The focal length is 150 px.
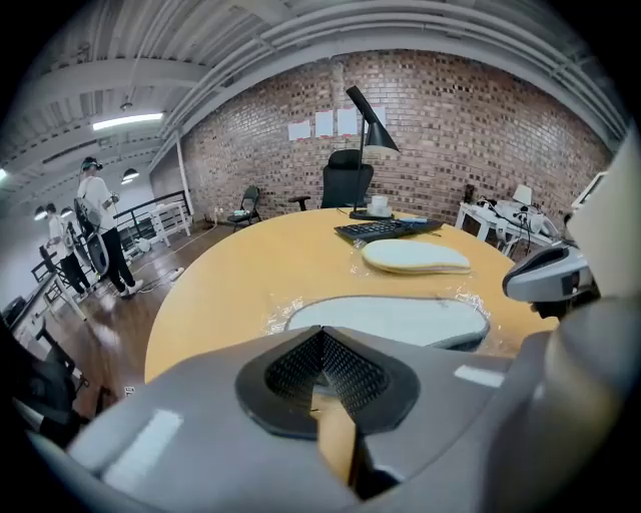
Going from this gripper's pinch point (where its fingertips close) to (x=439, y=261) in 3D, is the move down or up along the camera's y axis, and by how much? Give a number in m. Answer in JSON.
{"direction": "up", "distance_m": 0.040}

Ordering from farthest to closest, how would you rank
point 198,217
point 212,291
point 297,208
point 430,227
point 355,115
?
point 198,217
point 297,208
point 355,115
point 430,227
point 212,291

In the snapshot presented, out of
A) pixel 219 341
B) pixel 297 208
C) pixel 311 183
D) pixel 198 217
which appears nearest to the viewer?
pixel 219 341

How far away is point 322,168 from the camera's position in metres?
1.701

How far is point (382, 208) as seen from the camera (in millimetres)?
606

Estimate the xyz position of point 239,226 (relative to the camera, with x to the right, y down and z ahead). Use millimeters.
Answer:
(-1584, -552, 2774)

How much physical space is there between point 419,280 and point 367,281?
0.112m

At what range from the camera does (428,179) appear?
127.9 cm

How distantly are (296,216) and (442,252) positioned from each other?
0.575 metres

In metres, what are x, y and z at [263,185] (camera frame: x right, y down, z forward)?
(-0.872, -1.079, 2.166)

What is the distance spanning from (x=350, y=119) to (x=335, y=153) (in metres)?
0.530

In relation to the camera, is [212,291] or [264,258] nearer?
[212,291]

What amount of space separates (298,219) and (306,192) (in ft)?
4.823

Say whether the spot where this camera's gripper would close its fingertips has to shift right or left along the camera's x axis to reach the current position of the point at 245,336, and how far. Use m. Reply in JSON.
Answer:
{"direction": "left", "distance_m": 0.112}

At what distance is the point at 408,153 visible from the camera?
1247mm

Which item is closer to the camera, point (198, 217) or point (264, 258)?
point (264, 258)

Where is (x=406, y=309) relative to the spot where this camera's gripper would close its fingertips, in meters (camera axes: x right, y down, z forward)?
(0.102, 0.016, 0.061)

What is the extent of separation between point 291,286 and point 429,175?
1.769 m

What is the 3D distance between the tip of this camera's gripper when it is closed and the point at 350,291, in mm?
157

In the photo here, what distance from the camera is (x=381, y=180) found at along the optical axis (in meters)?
1.500

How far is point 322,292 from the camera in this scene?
26.1 cm

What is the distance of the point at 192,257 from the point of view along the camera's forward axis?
1.943 meters

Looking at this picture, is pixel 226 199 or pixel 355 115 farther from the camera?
pixel 226 199

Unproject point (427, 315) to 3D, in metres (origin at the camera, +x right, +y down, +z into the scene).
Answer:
(0.135, 0.076, 0.159)

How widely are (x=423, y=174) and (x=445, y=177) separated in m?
0.238

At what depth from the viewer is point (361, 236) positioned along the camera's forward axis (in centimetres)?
38.7

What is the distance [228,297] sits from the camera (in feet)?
0.825
